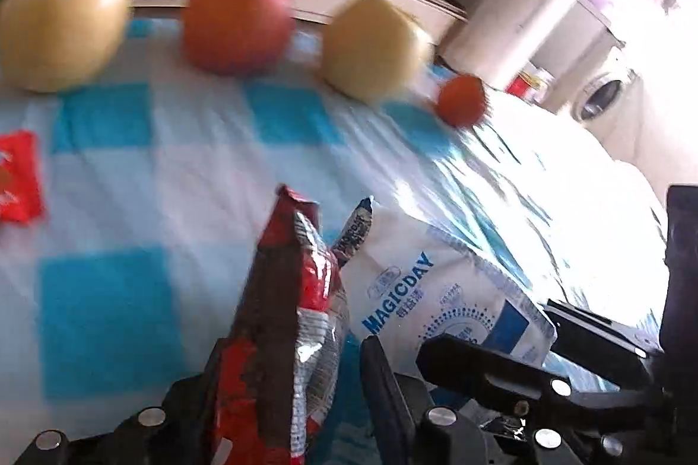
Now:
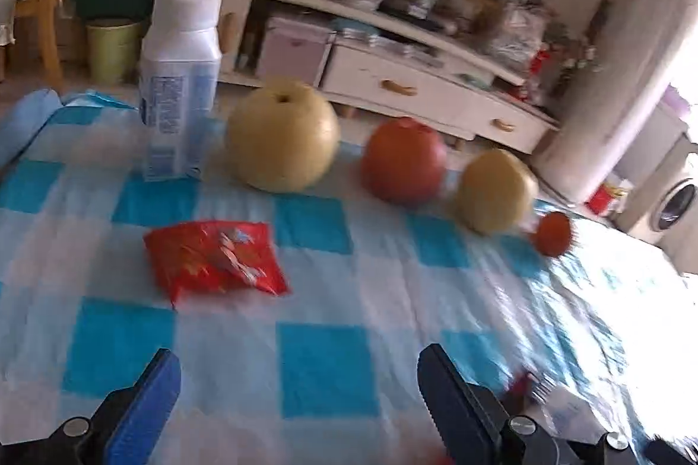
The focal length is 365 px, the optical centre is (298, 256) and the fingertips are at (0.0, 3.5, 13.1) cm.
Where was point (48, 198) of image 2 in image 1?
out of view
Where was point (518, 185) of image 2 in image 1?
[402, 34]
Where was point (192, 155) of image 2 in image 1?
out of view
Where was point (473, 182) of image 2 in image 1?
[340, 35]
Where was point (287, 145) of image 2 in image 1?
[49, 24]
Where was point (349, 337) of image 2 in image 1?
[142, 266]
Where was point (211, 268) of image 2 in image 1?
out of view
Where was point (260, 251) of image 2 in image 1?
[18, 169]
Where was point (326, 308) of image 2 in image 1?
[108, 229]
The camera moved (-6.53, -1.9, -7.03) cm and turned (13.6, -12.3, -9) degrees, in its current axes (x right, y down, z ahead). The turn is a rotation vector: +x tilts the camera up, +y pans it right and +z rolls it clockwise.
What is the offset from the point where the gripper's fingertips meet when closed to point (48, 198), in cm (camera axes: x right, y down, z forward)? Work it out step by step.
Same point in image 1: out of view, so can't triangulate
Estimated depth ≈ 21.1 cm
Right of the camera ≈ -17.5 cm
Down from the camera ≈ -4.1 cm
From the fingertips = (right, down, depth) - fingertips = (-17.5, -4.1, 21.1) - (0.0, 3.5, 13.1) = (-17.5, -7.6, 8.0) cm
Would the fingertips close on that exact spot? no
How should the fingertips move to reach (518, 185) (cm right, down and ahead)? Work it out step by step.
Same point in image 1: (402, 34)
Lens distortion: too large to triangulate
Estimated depth ≈ 27.6 cm
Right of the camera ≈ 19.5 cm
Down from the camera ≈ -6.3 cm
From the fingertips = (right, down, depth) - fingertips = (19.5, -6.3, 27.6) - (0.0, 3.5, 13.1) = (19.5, -9.8, 14.5) cm
Would the fingertips close on that exact spot? no
